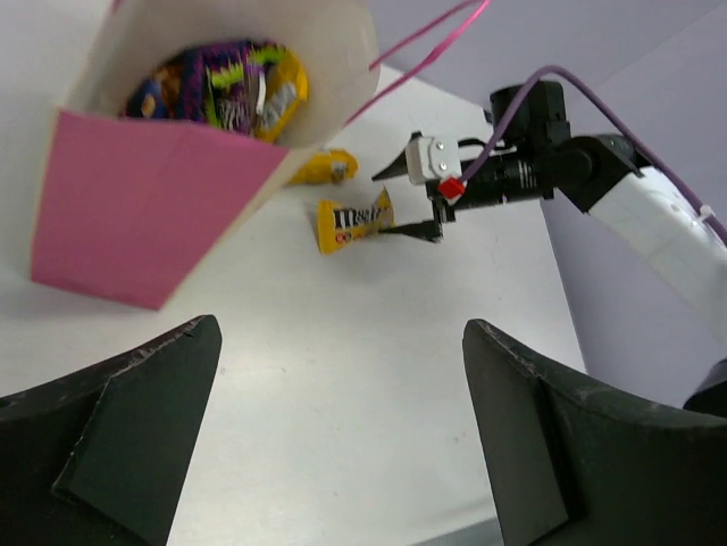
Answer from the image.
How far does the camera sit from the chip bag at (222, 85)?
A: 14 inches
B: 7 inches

A

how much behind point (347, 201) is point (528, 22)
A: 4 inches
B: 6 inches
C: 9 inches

A

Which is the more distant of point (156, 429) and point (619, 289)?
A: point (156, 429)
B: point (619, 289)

B

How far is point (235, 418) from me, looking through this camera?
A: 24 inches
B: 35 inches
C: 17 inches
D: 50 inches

C

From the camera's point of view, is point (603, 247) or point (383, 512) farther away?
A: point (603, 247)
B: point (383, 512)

A

